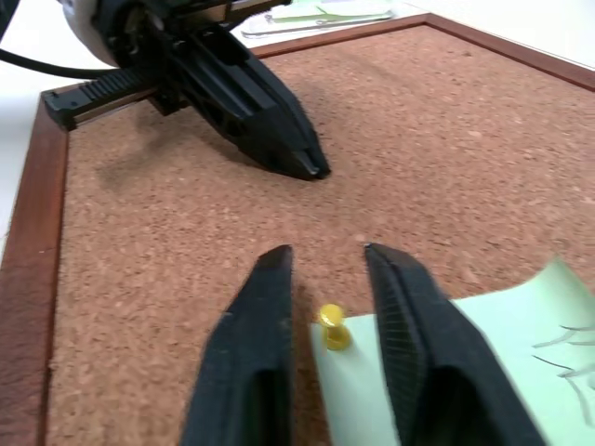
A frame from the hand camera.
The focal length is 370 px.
- Which sits closer to the camera, point x=432, y=31 or point x=409, y=236, in this frame? Format: JSON
- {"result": "point x=409, y=236"}
- camera distance: the yellow pushpin at x=331, y=326 less than point x=337, y=72? Format: JSON
- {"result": true}
- How far does point x=275, y=313 lie from the point of view of this shot, in mm? Format: JSON
- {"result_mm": 73}
